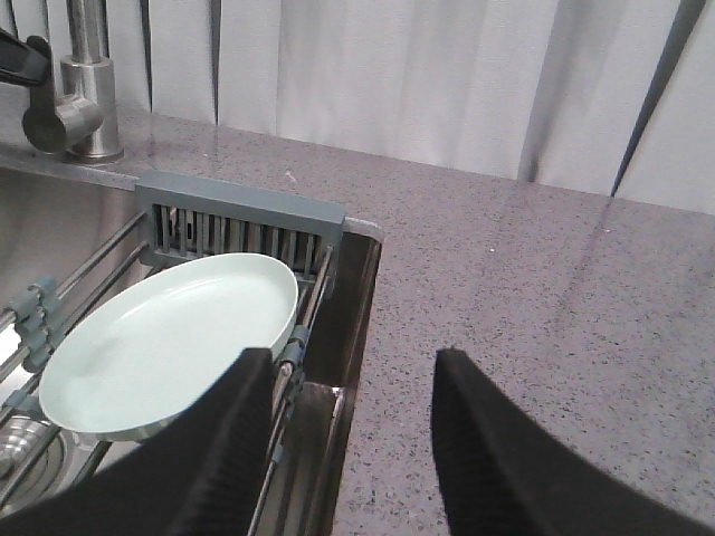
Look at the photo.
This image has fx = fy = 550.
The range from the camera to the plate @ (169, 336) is 42.1 centimeters.
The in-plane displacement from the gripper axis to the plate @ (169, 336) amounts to 14.1 centimeters left and 14.2 centimeters down.
